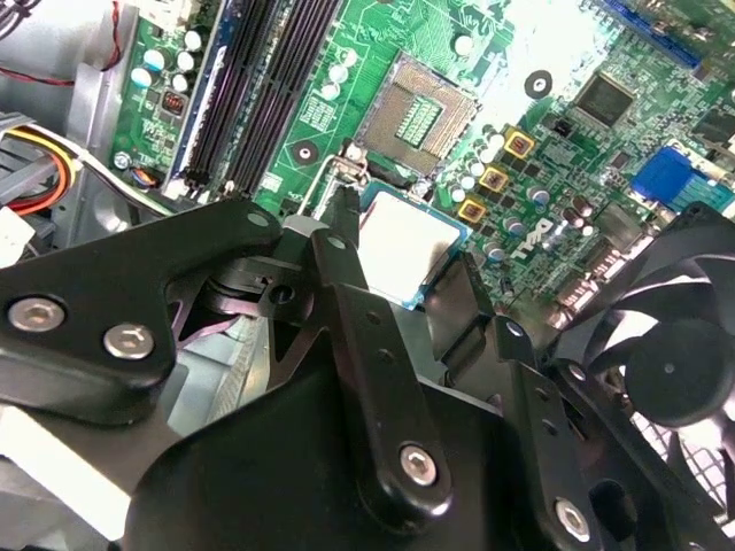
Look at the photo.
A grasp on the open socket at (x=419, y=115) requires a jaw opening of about 0.041 m.
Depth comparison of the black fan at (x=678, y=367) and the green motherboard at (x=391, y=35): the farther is the green motherboard.
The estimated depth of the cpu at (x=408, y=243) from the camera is 0.150 m.
